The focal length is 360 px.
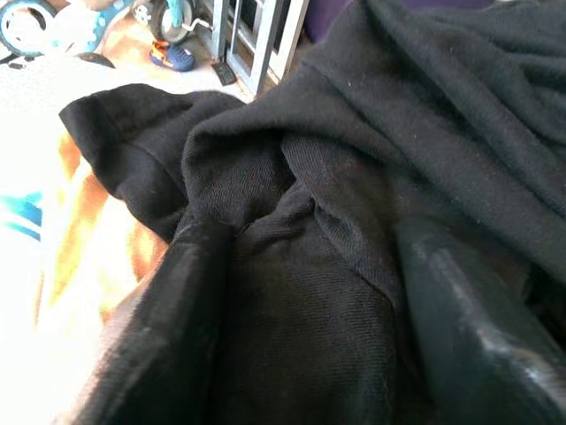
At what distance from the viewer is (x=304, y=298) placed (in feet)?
0.279

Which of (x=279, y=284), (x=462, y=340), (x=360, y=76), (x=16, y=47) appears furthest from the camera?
(x=16, y=47)

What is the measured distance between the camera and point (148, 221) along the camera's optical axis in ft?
0.379

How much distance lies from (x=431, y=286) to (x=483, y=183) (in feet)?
0.118

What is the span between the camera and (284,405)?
7.2 centimetres

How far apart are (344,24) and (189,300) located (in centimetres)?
9.4

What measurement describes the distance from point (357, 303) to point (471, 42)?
3.32 inches

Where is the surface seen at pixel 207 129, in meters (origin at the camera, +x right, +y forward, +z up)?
(-0.022, 0.107, 0.023)

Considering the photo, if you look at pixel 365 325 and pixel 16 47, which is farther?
pixel 16 47

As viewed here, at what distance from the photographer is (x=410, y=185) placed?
0.328 ft

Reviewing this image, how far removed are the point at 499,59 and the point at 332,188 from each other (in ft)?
0.215

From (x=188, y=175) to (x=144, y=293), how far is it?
5.3 centimetres

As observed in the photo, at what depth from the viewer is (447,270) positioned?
6.9 cm

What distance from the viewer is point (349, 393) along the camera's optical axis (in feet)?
0.241

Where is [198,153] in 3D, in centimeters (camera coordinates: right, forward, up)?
(-2.6, 11.0, 1.6)

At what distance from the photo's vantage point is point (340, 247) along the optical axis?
0.296 ft

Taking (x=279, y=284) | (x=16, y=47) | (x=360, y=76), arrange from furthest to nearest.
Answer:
(x=16, y=47)
(x=360, y=76)
(x=279, y=284)

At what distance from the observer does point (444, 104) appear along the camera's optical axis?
0.341 feet

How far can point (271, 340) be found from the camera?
7.9cm

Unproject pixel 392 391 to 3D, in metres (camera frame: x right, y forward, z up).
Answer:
(0.021, 0.073, -0.037)

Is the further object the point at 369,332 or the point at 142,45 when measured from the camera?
the point at 142,45

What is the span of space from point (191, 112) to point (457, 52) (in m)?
0.090

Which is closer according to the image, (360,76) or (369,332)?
(369,332)
